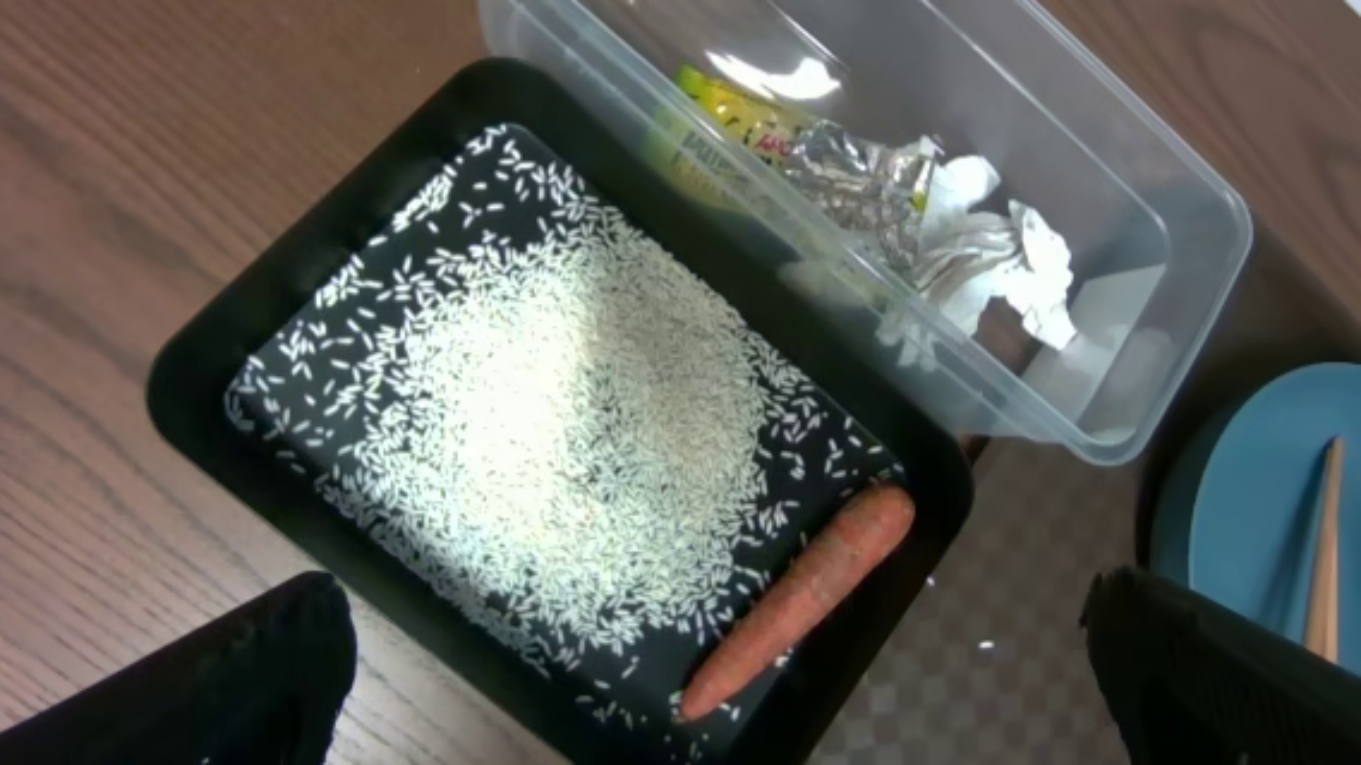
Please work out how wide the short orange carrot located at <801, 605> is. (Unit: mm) 24 mm
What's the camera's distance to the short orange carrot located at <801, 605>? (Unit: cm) 31.5 cm
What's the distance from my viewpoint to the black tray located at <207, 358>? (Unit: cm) 28.0 cm
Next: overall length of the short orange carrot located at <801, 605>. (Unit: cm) 12.7 cm
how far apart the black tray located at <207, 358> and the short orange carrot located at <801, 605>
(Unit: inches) 9.6 in
